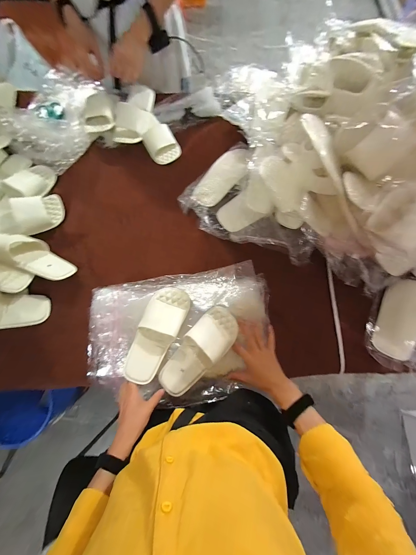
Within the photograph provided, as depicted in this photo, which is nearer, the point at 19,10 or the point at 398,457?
the point at 19,10

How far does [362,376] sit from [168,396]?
4.255 feet

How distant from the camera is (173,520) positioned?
0.689 feet

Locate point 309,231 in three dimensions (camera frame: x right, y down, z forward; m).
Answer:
(0.285, -0.129, 0.587)

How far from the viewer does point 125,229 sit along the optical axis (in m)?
0.629

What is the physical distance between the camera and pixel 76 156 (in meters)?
0.674

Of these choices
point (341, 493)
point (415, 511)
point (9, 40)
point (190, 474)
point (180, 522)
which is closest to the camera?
point (180, 522)

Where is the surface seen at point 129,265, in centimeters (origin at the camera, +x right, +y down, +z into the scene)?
(-24.0, -3.6, 63.5)

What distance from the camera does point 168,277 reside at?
0.561m

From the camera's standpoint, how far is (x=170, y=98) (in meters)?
0.743

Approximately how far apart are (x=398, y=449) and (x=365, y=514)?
142.2 cm

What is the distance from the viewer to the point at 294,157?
0.506 m

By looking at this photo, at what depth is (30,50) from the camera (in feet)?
2.807

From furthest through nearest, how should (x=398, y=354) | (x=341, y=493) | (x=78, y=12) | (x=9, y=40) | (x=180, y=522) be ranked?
(x=9, y=40) → (x=78, y=12) → (x=398, y=354) → (x=341, y=493) → (x=180, y=522)

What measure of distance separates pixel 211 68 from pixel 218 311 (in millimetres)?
2577

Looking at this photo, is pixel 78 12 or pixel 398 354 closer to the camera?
pixel 398 354

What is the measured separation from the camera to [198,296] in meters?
0.545

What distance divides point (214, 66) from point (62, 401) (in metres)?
2.905

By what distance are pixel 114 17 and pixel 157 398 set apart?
3.463 feet

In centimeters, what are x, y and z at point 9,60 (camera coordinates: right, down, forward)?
(-87.6, -95.6, 91.9)

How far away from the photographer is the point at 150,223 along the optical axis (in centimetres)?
64.1

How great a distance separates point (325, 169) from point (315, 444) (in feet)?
1.616

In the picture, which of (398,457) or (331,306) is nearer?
(331,306)
